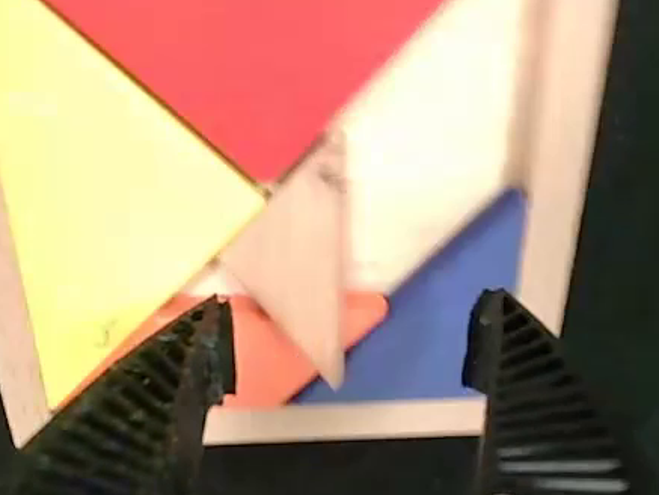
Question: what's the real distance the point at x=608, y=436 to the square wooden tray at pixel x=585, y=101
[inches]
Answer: It's about 2.6 in.

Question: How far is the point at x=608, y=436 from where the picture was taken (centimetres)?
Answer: Looks like 9.4 cm.

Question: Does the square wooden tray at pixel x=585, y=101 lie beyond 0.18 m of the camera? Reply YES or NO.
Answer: NO.

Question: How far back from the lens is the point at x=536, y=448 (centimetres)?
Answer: Approximately 9.2 cm.

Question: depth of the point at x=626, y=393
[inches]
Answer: 6.9 in, roughly.

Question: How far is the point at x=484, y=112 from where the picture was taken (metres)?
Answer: Its depth is about 0.135 m.

